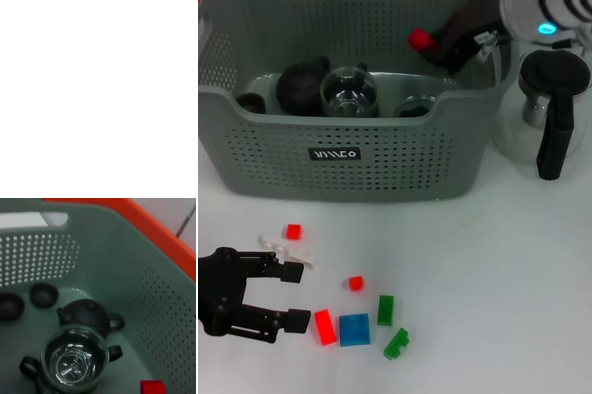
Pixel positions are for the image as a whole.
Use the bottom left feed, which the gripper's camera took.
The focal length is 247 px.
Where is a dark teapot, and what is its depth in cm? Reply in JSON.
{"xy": [88, 314], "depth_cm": 37.8}
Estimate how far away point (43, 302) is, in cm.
41.6
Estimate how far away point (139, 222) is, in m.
0.350
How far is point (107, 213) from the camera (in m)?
0.374
